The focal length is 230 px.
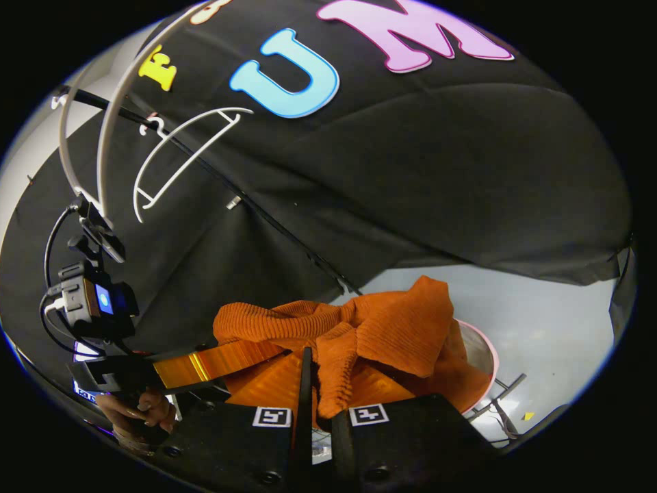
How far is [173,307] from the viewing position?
2.147 ft

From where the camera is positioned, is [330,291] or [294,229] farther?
[330,291]

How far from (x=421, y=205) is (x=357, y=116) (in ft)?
1.219

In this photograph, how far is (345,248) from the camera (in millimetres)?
1090

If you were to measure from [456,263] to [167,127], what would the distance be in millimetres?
1472

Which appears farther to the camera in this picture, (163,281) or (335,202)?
(335,202)

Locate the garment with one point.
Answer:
(365,329)

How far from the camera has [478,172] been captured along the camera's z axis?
1.500 feet

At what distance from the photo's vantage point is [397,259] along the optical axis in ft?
3.419

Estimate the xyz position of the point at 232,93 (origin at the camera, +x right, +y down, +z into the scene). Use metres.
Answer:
(-0.281, -0.542, 0.468)

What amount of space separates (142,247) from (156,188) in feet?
0.958

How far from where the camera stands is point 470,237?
0.672 meters

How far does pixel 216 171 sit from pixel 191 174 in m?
0.119

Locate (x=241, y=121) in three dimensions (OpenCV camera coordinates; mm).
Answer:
(-285, -486, 589)

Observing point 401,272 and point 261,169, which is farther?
point 401,272

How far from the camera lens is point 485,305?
63.8 centimetres

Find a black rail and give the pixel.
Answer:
[282, 229]

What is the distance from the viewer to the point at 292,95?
1.479 ft

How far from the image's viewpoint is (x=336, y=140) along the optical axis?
0.582m
